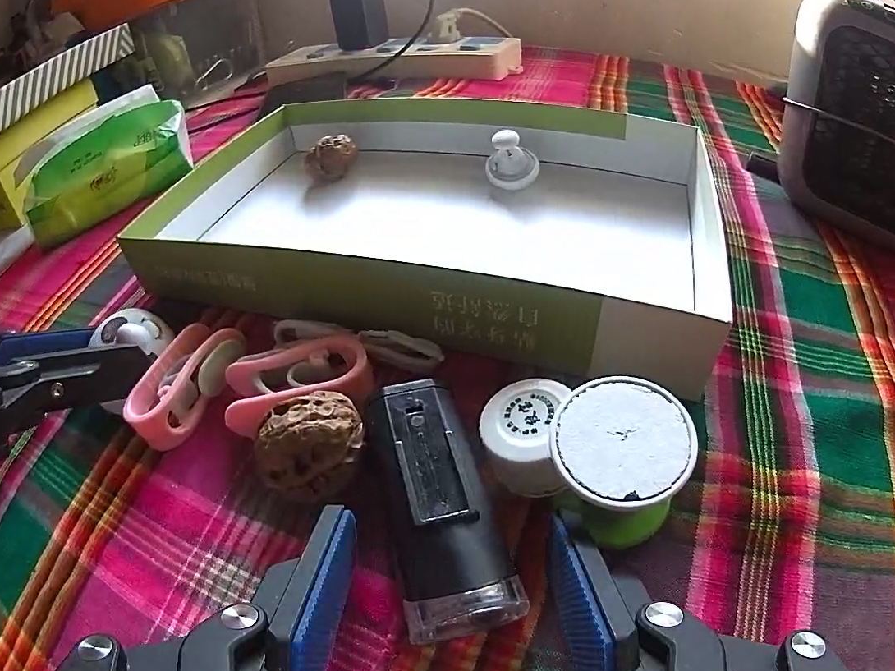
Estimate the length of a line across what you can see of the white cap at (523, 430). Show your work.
True size ≈ 3.0 cm
Endpoints: (519, 494), (527, 379)
Apparent size = √((527 − 519)² + (494 − 379)²) = 115 px
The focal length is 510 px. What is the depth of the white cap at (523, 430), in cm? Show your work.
Distance = focal length × true size / apparent size = 510 × 3.0 / 115 = 13.3 cm
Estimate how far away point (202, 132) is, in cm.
36.6
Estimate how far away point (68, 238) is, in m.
0.274
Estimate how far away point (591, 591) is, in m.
0.084
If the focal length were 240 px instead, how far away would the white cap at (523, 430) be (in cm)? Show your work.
Distance = focal length × true size / apparent size = 240 × 3.0 / 115 = 6.3 cm
